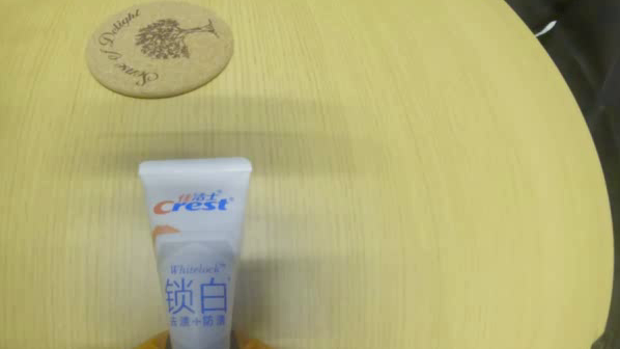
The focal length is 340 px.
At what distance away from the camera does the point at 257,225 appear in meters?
0.148

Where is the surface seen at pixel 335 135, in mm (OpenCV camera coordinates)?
(14, -23, 177)

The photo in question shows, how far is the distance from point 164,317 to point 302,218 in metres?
0.082

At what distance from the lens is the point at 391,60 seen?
0.702ft

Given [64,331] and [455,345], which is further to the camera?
[455,345]

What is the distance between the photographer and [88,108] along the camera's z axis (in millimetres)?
139

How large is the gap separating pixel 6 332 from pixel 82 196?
0.292ft

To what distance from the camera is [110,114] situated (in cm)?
14.1

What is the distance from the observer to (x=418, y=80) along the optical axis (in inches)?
8.50

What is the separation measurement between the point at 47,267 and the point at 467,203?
0.236 metres

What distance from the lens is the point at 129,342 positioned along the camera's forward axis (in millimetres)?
112

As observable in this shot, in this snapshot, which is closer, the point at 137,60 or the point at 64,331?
the point at 64,331

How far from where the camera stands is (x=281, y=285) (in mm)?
143

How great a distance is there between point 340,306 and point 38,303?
144 millimetres

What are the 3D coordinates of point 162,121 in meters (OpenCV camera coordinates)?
(-0.070, -0.031, 0.149)

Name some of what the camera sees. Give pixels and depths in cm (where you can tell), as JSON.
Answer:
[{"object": "coaster", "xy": [159, 49], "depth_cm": 16.0}, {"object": "toothpaste", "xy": [197, 260]}]

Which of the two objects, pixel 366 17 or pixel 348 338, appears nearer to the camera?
pixel 348 338

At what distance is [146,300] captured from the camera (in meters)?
0.121
